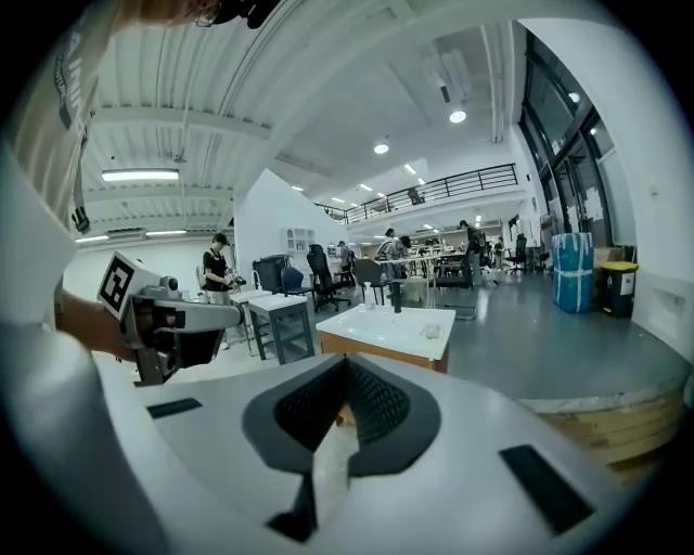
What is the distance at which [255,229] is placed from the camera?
3.116 meters

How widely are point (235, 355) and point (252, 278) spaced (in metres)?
1.501

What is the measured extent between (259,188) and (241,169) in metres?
1.142

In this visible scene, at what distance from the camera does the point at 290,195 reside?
13.916 feet

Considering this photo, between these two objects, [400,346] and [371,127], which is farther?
[371,127]

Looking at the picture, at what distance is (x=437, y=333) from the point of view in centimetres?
52.1

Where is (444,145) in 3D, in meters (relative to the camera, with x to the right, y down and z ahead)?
(3.721, -4.870, 4.751)

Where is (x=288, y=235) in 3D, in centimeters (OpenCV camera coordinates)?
(-152.0, -97.7, 410.2)

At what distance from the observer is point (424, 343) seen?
1.696 ft

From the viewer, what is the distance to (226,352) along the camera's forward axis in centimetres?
194.4

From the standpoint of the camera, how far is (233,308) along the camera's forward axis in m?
0.171

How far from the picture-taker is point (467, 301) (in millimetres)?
2226

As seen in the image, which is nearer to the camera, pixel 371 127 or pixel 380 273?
pixel 380 273

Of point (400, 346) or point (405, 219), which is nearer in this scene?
point (400, 346)

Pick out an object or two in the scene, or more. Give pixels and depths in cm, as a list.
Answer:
- soap [433, 331]: 52.9 cm

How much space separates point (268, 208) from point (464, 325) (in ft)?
14.135

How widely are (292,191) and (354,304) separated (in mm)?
3655

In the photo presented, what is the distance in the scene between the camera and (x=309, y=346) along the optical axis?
1593 millimetres
